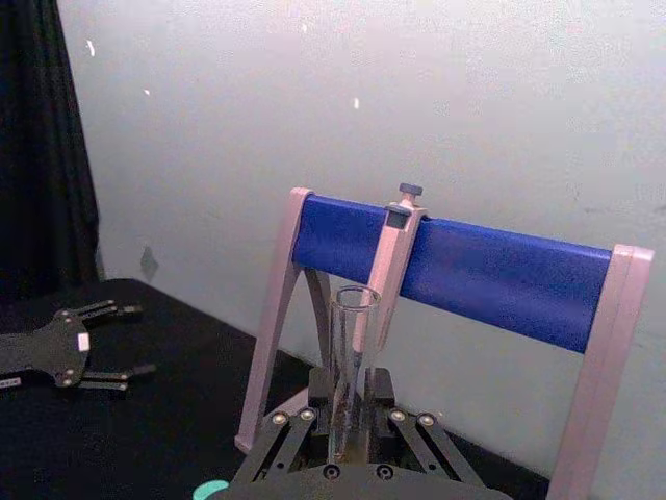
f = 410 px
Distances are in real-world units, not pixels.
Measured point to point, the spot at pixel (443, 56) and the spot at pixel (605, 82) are 14.2 centimeters apart.
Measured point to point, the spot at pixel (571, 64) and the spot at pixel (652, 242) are 16.1 centimeters apart.
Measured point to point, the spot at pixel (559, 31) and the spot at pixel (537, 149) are 9.6 centimeters apart.
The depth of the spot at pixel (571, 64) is 33.8 centimeters.
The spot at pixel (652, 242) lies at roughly 32.9 centimeters from the camera.
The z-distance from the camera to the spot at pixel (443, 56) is 39.7 centimeters.
